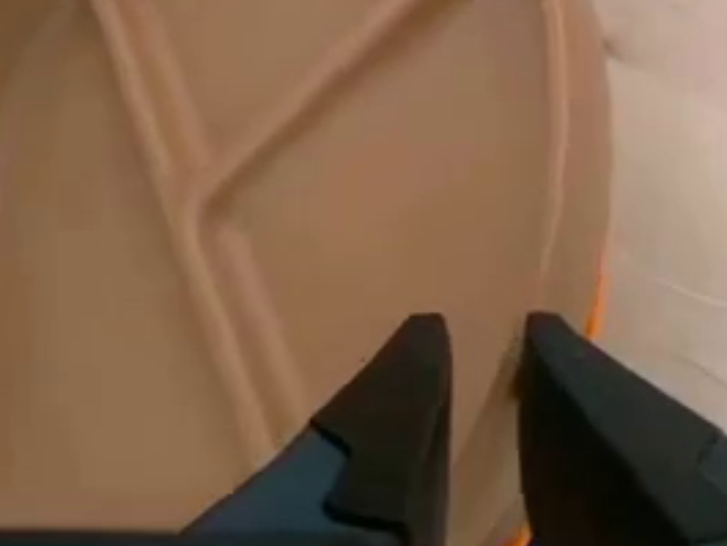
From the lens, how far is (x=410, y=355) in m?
0.092

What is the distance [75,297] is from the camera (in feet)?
0.620

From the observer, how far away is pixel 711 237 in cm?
15.0

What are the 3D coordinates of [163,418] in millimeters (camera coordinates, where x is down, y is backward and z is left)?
(27, -170, 38)

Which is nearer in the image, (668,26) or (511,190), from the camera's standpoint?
(511,190)

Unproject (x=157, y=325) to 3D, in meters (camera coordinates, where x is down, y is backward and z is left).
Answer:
(0.010, -0.176, 0.040)

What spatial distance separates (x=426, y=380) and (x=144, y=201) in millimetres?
115

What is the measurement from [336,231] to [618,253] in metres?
0.050

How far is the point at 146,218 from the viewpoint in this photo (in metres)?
0.184

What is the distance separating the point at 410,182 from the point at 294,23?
0.046m

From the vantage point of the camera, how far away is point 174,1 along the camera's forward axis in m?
0.191

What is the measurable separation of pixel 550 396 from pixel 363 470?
2.4 centimetres

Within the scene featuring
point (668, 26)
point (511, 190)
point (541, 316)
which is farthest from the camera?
point (668, 26)

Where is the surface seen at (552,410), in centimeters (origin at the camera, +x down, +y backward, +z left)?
(1.3, -8.3, -1.8)

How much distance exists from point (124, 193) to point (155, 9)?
42 mm

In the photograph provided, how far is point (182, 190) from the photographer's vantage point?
0.577ft

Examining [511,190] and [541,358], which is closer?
[541,358]

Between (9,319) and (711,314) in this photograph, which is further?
(9,319)

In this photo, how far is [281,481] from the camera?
0.067m

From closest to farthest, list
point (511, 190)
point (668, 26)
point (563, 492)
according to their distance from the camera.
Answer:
point (563, 492) < point (511, 190) < point (668, 26)

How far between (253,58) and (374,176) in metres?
0.042

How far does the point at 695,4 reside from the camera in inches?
6.37

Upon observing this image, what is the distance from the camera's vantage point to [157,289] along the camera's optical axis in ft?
0.586
